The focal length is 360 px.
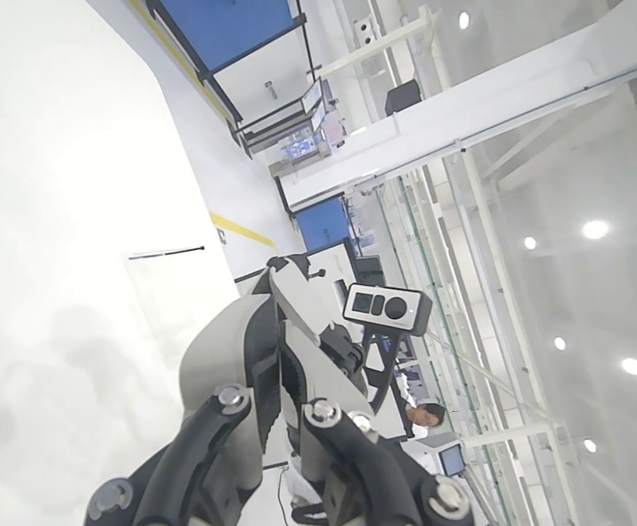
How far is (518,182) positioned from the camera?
433.7 cm

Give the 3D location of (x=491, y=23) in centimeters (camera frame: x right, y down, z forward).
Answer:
(170.0, -235.2, 406.9)

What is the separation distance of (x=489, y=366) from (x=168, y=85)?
198.13 inches

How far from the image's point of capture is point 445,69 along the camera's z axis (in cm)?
489.9

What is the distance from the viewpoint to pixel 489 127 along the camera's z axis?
3.315 meters

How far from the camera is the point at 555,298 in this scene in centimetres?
405.1

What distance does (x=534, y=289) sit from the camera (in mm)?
4325

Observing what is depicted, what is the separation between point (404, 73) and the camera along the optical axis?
5.139 metres

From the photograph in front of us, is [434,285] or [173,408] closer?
[173,408]

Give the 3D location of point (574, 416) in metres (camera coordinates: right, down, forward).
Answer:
(2.971, 1.803, 4.043)

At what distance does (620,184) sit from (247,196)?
3.116 m

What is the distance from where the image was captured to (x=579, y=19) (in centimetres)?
317.8

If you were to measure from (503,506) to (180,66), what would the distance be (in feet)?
20.133

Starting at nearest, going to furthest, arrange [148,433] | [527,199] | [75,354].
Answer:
1. [75,354]
2. [148,433]
3. [527,199]

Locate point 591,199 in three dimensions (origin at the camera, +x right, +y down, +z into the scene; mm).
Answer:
(2439, -539, 3495)

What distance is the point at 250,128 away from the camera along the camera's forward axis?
12.037ft

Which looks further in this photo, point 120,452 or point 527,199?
point 527,199

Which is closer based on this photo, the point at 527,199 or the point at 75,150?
the point at 75,150

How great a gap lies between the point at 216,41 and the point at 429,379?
4.784 meters

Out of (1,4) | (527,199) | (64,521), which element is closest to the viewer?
(64,521)

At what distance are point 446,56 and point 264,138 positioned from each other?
8.724ft

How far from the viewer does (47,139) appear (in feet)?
0.916

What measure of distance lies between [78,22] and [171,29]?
8.091 feet
